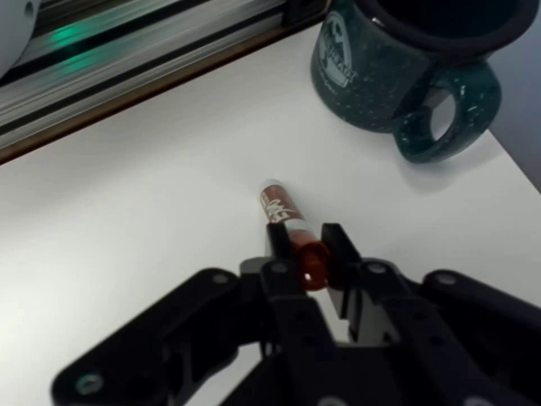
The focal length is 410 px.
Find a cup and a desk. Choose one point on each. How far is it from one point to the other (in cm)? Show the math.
Cup: pixel (380, 84), depth ≈ 23.5 cm
Desk: pixel (179, 163), depth ≈ 27.1 cm
Difference across the image ≈ 12.5 cm
Depth difference = 27.1 − 23.5 = 3.6 cm
Straight-line distance = √(difference across the image² + depth difference²) = √(12.5² + 3.6²) = 13.0 cm
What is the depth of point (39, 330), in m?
0.235
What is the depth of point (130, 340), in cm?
9.4
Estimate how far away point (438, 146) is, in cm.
23.6
